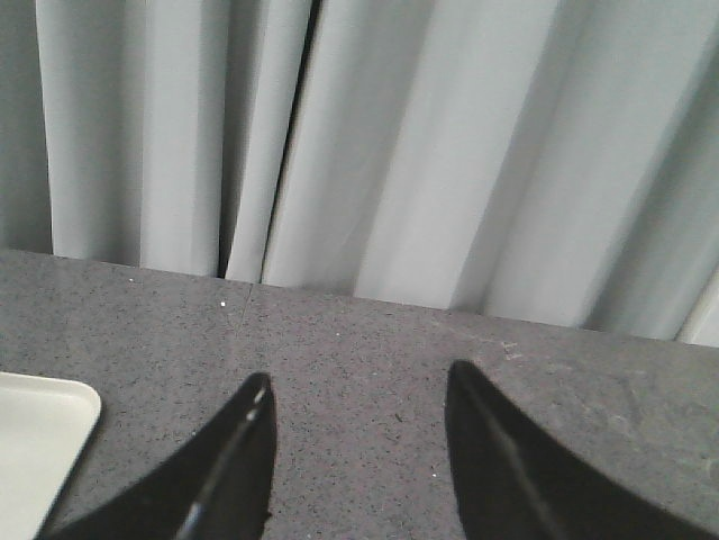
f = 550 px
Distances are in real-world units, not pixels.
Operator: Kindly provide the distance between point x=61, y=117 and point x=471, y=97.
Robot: 417 millimeters.
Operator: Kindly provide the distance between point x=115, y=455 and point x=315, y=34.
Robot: 407 millimeters.
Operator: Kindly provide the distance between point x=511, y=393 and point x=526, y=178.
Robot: 241 millimeters.
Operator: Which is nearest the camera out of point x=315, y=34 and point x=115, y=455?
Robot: Point x=115, y=455.
